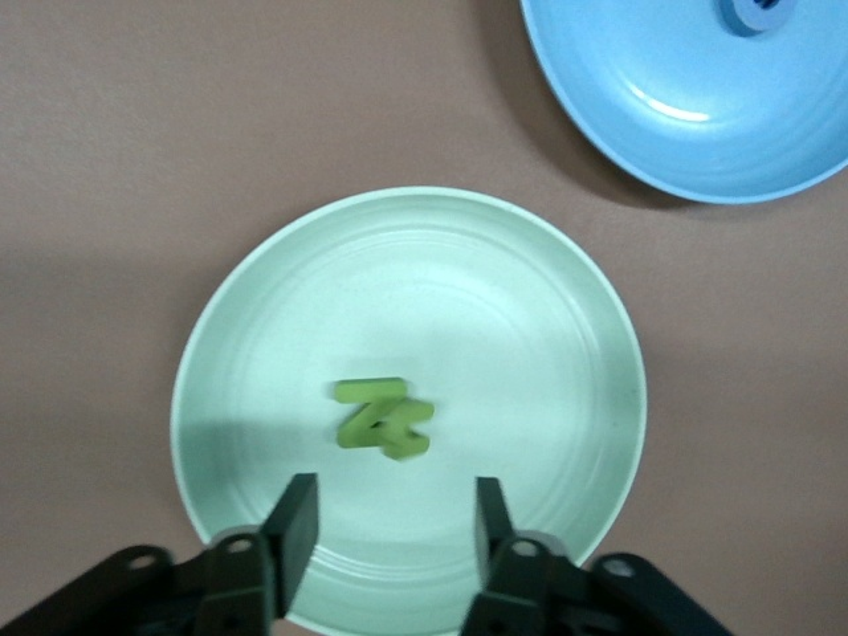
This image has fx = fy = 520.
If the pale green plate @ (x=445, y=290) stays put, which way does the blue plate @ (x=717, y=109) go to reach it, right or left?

left

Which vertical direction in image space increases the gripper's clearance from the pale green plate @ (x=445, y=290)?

down

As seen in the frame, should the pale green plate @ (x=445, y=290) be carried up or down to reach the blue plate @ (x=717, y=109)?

up

